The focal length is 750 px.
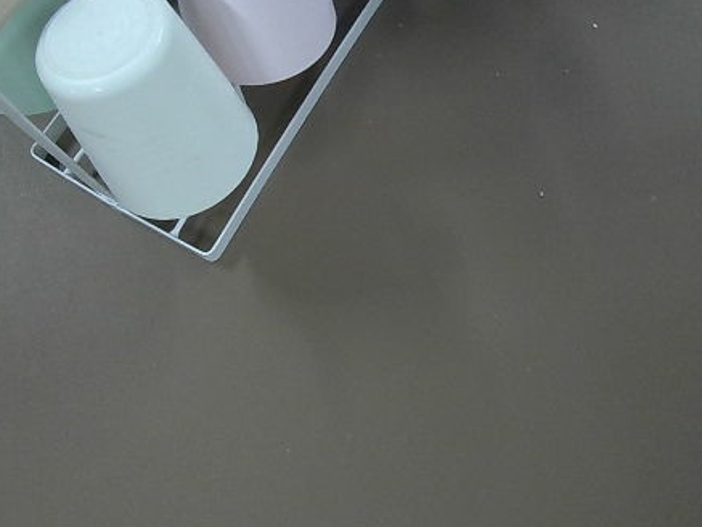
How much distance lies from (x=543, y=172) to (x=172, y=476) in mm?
258

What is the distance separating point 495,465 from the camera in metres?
0.379

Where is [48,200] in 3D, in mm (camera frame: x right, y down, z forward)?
(-178, -37, 437)

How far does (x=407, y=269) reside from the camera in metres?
0.409

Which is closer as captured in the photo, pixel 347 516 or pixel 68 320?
pixel 347 516

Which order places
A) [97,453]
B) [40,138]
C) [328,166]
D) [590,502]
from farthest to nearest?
[328,166] → [97,453] → [590,502] → [40,138]

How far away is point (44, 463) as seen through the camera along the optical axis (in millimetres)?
398

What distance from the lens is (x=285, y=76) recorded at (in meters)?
0.348

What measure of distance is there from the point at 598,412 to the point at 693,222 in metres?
0.115

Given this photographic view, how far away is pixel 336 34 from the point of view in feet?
1.464

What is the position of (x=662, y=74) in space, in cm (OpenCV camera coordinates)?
(17.8, -10.8, 42.5)

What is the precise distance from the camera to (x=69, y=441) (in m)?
0.400

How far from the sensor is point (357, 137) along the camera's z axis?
431mm

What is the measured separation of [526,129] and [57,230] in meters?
0.276

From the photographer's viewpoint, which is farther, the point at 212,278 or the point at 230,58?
the point at 212,278

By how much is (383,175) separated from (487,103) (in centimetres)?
7.4

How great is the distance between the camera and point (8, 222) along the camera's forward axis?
1.429 ft

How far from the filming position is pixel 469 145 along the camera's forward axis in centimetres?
42.4

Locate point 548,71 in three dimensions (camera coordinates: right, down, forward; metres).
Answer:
(0.114, -0.111, 0.431)

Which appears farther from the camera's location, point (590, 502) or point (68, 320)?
point (68, 320)

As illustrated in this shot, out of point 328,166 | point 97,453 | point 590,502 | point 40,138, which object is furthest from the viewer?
point 328,166

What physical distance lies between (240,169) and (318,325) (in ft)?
0.357

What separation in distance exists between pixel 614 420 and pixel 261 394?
18.1 cm
